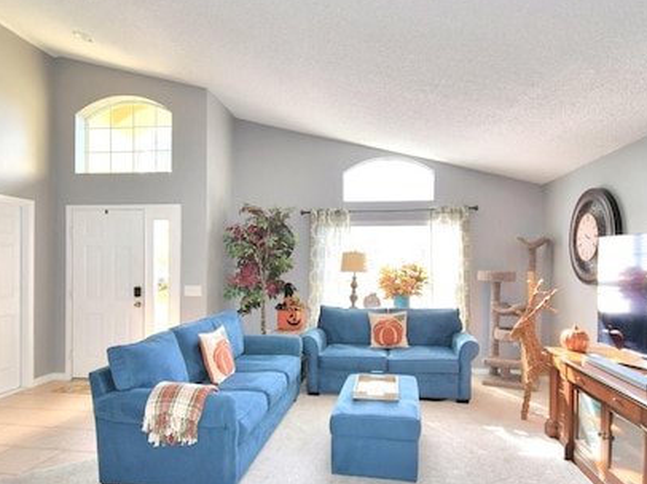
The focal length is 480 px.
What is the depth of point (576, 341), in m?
3.314
